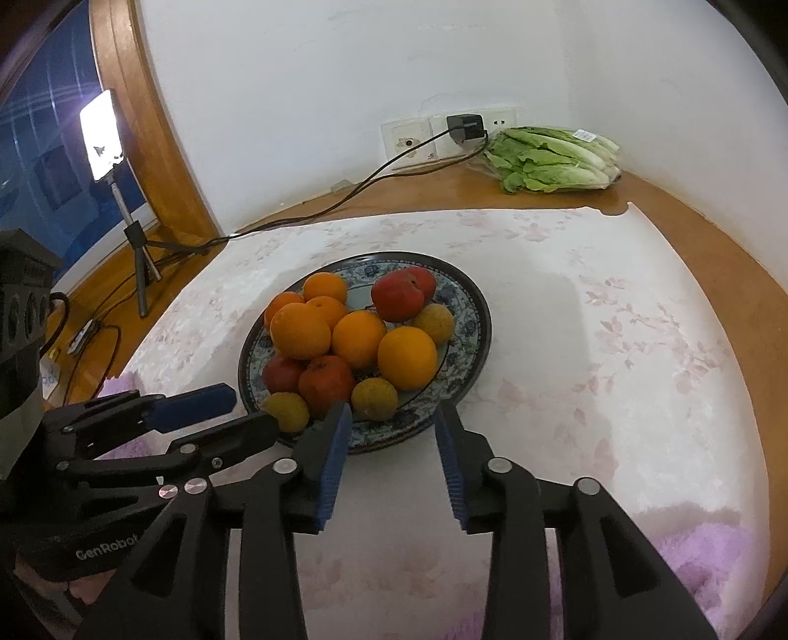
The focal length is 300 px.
Operator: Which is the closer of the two, the small yellow fruit at column 376, row 400 or the blue patterned plate?
A: the small yellow fruit
B: the blue patterned plate
Robot: A: the small yellow fruit
Operator: Could a parallel gripper set to 4 cm close around the small yellow fruit at column 376, row 400?
A: Yes
B: No
Robot: A: Yes
